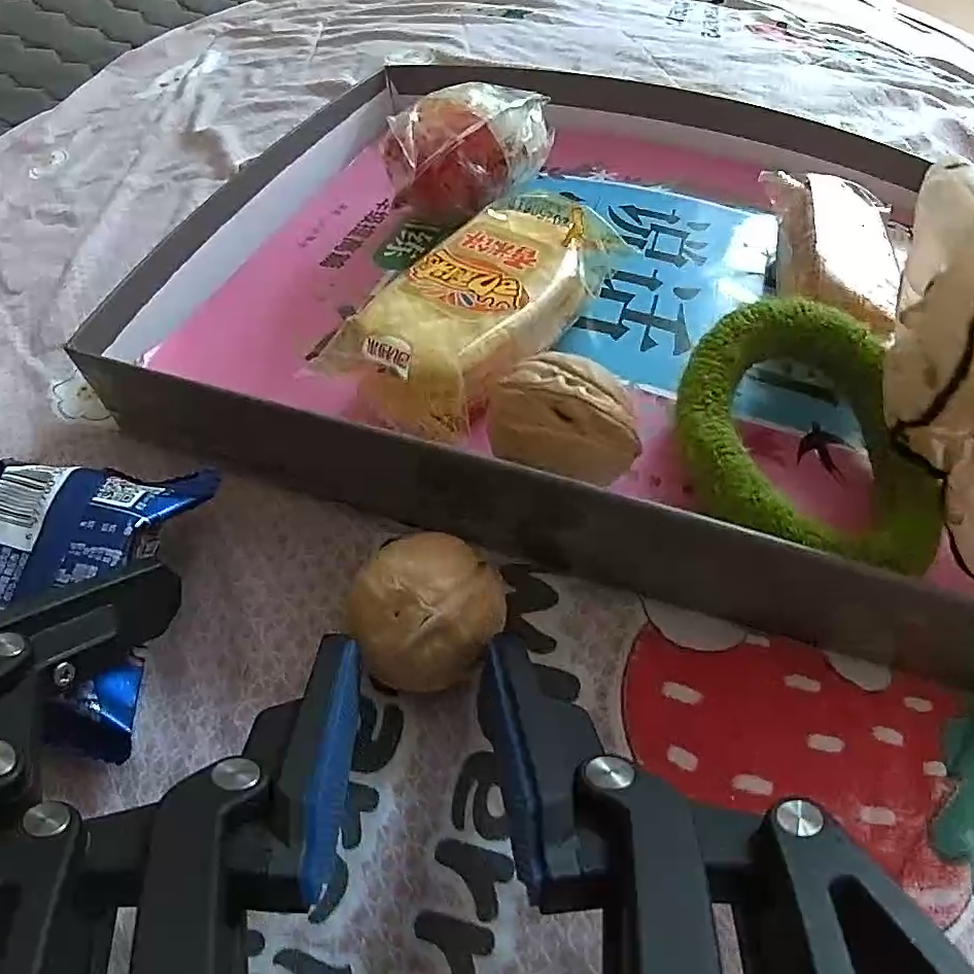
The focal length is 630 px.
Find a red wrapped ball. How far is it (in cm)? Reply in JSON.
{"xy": [461, 145], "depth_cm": 18.7}
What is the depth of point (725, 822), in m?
0.07
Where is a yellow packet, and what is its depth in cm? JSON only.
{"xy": [473, 301], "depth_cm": 15.7}
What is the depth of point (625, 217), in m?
0.22
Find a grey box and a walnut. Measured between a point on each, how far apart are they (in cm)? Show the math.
Grey box: pixel (267, 449), depth ≈ 15.7 cm
Walnut: pixel (425, 611), depth ≈ 12.3 cm
Difference across the image ≈ 5.3 cm
Depth difference = 15.7 − 12.3 = 3.4 cm
Distance = √(difference across the image² + depth difference²) = √(5.3² + 3.4²) = 6.3 cm
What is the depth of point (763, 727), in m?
0.11
